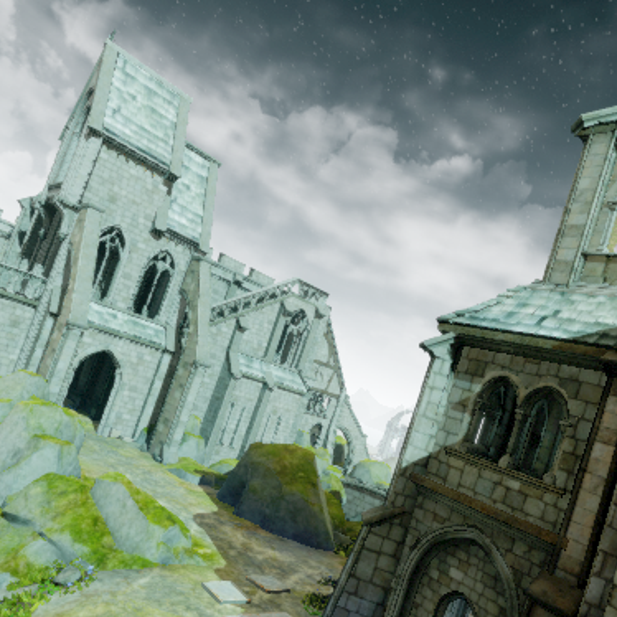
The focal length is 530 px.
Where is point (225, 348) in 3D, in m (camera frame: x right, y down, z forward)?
(-5.72, 2.90, 36.30)

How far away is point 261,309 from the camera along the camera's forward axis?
3792cm

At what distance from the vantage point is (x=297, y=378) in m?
39.9

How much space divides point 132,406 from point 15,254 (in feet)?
46.8

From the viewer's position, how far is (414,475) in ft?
37.6

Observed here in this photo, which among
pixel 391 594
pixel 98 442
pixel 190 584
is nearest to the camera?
pixel 391 594

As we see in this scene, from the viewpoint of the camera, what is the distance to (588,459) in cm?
915

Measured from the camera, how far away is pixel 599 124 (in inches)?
494

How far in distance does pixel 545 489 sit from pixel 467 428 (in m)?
2.07

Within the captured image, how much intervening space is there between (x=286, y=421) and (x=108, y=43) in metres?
26.5

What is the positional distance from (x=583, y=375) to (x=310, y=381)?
115ft

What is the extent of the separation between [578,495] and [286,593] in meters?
10.2

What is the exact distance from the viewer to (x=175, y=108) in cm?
3323

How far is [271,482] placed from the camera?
23.5m

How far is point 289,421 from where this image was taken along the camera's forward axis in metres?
39.4

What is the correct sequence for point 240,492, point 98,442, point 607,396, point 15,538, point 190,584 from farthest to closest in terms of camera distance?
point 98,442, point 240,492, point 15,538, point 190,584, point 607,396

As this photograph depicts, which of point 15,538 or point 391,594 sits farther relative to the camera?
point 15,538

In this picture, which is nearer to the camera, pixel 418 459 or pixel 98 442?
pixel 418 459

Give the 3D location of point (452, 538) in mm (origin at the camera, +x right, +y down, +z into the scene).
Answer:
(3069, 4915, 10841)

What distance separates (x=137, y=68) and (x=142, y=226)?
9.21 meters

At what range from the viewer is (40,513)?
1618cm

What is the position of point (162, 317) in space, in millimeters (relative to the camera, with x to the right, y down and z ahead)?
(-8915, 671, 32440)

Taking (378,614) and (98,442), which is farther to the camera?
(98,442)
